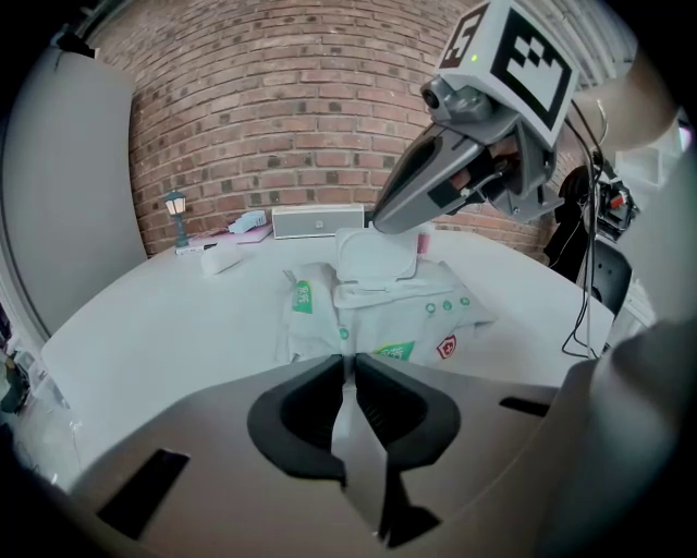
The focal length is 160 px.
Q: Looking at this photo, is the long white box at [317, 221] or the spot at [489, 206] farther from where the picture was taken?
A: It's the spot at [489, 206].
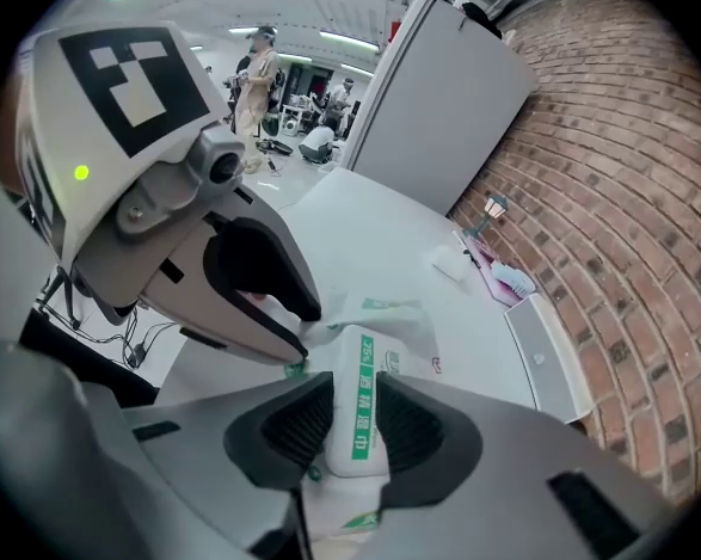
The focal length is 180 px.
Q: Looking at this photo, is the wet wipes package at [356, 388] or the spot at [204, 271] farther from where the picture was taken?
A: It's the wet wipes package at [356, 388].
